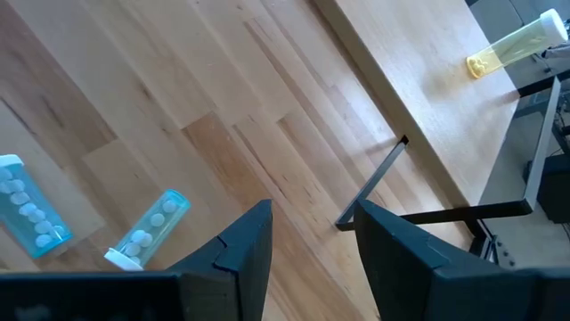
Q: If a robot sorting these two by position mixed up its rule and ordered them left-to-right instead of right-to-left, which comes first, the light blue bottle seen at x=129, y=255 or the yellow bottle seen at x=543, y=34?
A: the light blue bottle
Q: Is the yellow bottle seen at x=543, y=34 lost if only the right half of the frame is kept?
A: no
